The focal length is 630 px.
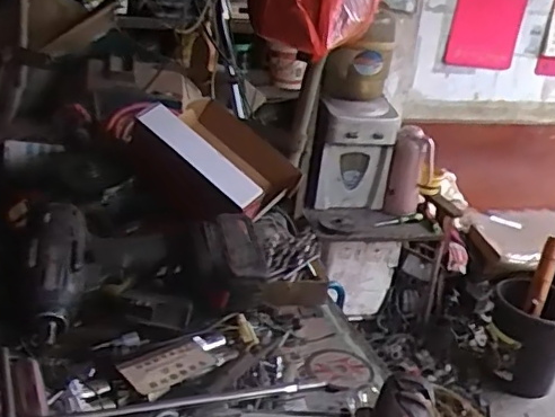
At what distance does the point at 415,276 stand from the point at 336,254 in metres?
0.363

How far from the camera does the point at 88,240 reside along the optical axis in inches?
29.03

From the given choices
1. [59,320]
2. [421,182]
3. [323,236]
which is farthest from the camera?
[421,182]

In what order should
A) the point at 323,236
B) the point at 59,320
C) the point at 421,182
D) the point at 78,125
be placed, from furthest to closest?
the point at 421,182
the point at 323,236
the point at 78,125
the point at 59,320

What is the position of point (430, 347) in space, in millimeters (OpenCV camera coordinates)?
(594, 541, 2461)

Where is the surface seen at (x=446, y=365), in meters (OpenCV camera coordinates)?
(0.641, 0.598, 2.408)

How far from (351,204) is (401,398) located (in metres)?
1.944

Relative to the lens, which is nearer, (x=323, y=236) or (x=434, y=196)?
(x=323, y=236)

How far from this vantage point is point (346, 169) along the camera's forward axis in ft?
8.122

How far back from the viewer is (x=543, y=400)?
237.8cm

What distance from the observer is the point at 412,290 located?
8.142 feet

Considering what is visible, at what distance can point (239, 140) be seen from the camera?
3.447 feet

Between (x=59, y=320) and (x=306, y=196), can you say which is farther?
(x=306, y=196)

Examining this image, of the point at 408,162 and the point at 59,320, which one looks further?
the point at 408,162

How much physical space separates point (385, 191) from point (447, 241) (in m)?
0.320

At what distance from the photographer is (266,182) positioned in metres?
1.007

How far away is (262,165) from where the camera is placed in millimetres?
1028

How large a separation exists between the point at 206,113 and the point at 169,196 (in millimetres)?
222

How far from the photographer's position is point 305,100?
1002 mm

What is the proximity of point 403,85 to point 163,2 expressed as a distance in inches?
43.69

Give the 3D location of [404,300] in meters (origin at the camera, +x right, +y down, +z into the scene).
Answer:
(0.497, 0.360, 2.481)

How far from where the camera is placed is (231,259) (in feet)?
2.414

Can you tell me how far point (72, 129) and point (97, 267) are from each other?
0.443m
